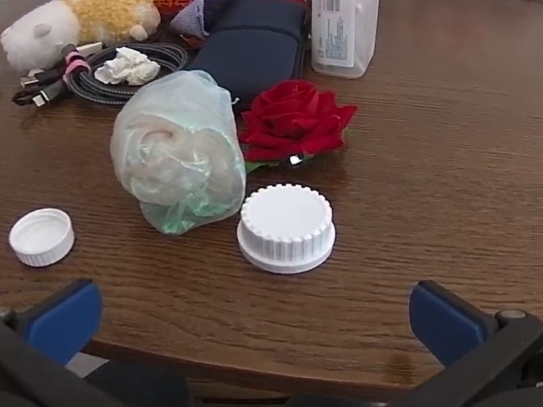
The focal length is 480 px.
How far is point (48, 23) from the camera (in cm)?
34.4
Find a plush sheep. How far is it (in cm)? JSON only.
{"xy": [84, 23], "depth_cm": 36.7}
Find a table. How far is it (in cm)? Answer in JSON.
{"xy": [513, 208], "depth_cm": 21.6}
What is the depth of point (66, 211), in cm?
22.3
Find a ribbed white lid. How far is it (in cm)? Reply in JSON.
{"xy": [285, 229], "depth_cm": 18.7}
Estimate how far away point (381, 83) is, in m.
0.330
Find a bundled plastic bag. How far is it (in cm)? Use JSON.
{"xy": [180, 151], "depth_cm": 19.0}
